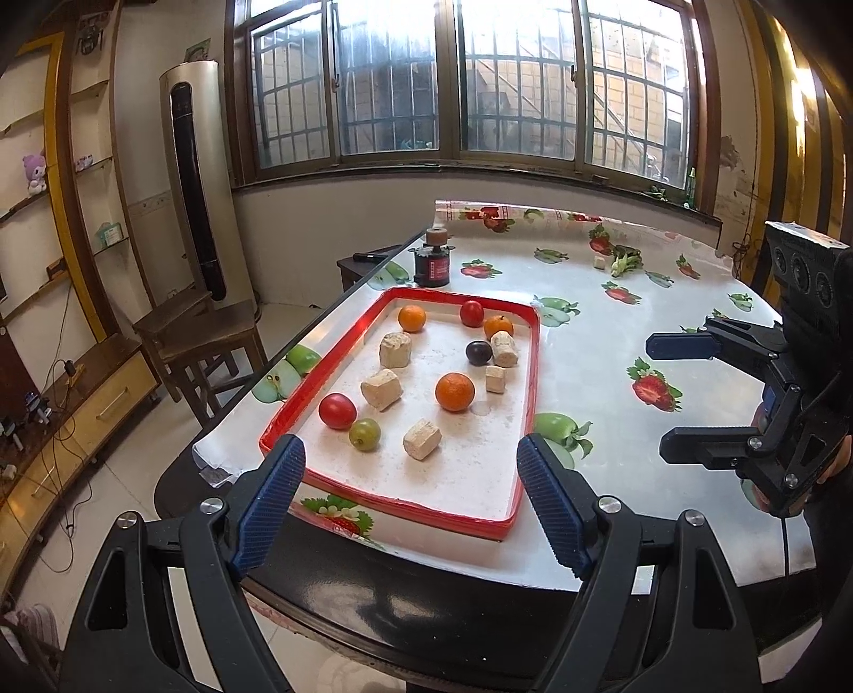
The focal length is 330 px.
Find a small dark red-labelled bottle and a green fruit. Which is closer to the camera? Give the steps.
Small dark red-labelled bottle: at (432, 263), depth ≈ 50.3 cm
Green fruit: at (364, 435), depth ≈ 25.5 cm
Compare the depths: 25.5 < 50.3
Closer to the camera: green fruit
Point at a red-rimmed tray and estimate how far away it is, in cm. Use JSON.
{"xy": [533, 373], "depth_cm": 31.2}
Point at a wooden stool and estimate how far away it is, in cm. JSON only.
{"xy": [202, 332], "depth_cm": 101.9}
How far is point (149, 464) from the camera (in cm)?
104.7
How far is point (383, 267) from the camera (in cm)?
53.2
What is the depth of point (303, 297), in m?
2.093
